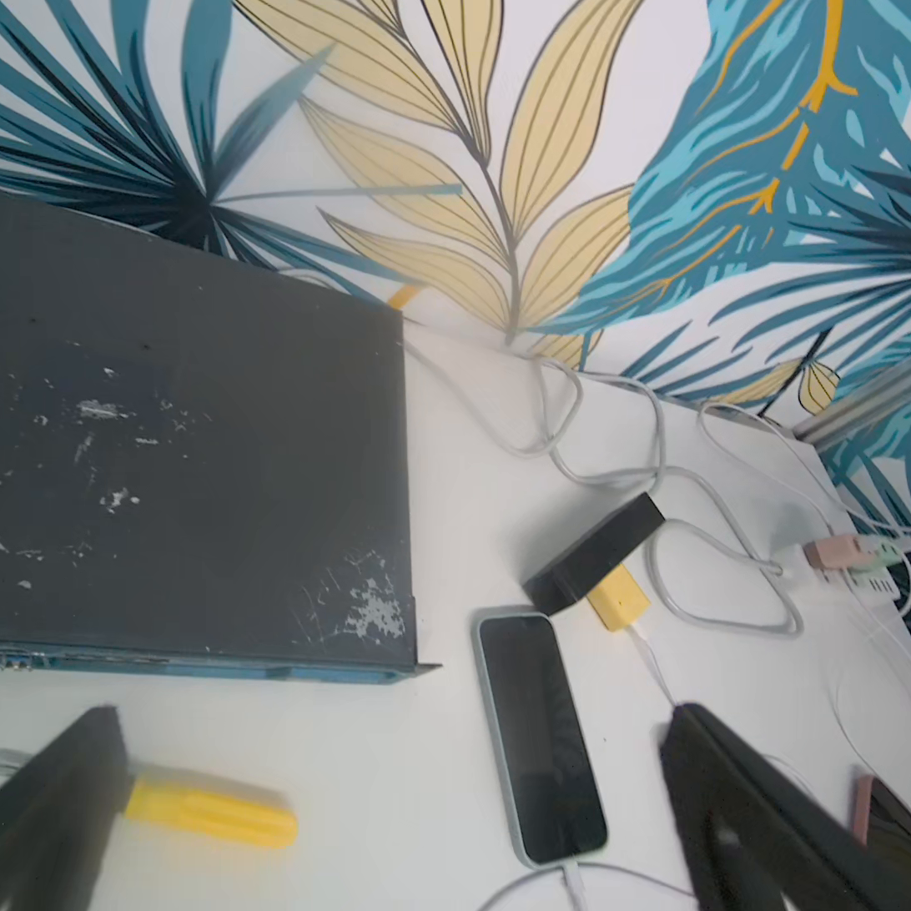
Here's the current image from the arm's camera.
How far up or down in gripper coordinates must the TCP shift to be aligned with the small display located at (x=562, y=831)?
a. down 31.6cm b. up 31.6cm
a
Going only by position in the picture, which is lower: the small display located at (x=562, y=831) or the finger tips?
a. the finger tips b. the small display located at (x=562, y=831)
b
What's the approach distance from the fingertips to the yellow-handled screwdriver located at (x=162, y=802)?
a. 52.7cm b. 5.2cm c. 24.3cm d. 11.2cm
d
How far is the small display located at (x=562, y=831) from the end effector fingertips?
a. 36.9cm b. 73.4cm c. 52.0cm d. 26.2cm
a
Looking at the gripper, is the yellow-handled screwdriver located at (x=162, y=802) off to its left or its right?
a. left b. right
a
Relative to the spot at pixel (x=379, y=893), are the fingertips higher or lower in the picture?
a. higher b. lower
a
